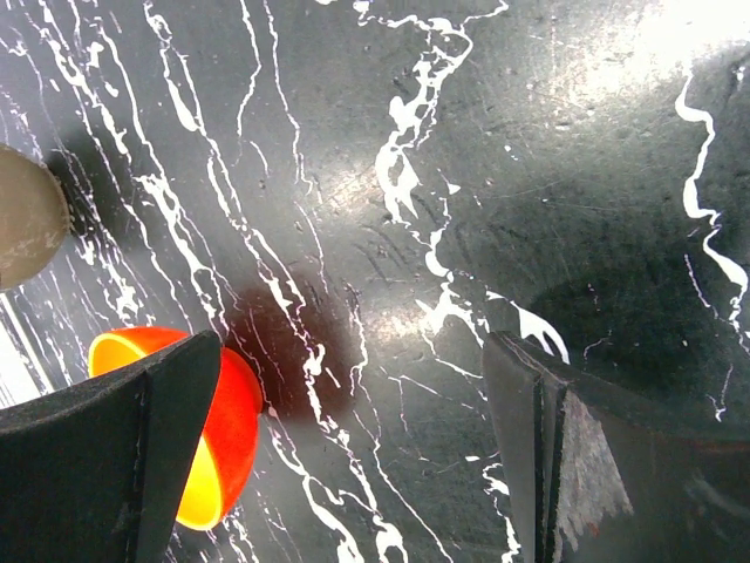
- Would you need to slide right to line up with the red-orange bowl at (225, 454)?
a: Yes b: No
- b
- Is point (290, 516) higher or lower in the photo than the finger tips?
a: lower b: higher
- a
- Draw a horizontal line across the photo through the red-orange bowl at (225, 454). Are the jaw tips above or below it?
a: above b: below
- a
